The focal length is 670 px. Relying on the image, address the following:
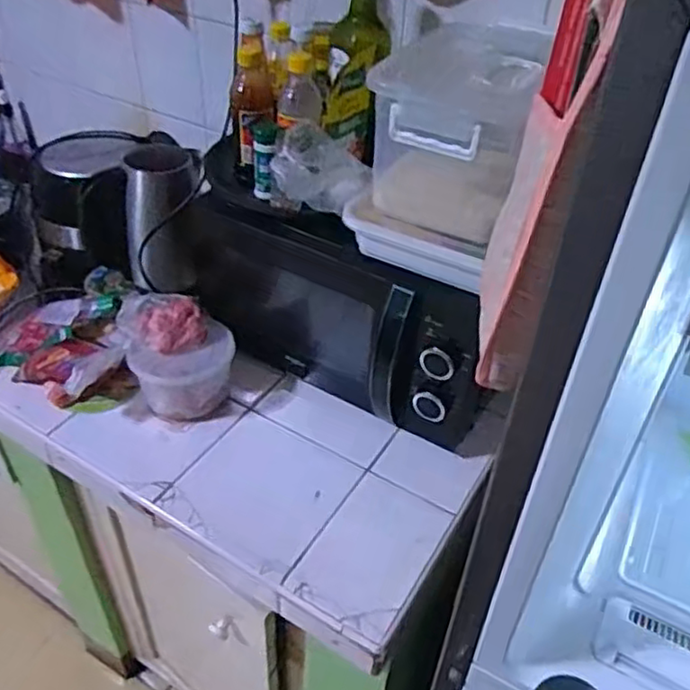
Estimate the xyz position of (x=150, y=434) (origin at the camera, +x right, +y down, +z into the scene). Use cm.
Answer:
(-27.5, 12.7, 94.7)

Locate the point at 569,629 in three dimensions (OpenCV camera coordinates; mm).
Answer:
(169, 213, 510)

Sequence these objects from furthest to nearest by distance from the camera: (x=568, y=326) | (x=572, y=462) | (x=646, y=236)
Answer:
(x=572, y=462), (x=568, y=326), (x=646, y=236)

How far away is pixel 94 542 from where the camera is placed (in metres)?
1.188

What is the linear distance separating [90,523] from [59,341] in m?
0.356

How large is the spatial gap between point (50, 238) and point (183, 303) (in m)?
0.591

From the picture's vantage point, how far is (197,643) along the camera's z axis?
5.054 ft

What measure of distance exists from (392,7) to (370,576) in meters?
0.768

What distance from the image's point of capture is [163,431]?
0.955m

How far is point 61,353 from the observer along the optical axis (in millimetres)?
974

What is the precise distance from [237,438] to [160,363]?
0.151m

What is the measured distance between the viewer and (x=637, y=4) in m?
0.228

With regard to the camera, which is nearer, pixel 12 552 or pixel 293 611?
pixel 293 611

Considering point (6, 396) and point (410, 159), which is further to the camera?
point (6, 396)

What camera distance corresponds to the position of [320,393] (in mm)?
1036

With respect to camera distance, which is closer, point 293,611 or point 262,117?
point 293,611

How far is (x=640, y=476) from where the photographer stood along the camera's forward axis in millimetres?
631

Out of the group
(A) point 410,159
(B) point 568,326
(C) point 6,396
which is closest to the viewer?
(B) point 568,326

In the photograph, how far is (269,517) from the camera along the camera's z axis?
2.788 feet

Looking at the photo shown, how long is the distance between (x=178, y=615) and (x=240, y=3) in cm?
128.6

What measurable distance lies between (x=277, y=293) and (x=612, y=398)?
33.07 inches

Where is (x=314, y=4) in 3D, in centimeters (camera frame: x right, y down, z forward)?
(-4.3, -47.4, 91.3)

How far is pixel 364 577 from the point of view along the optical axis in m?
0.796
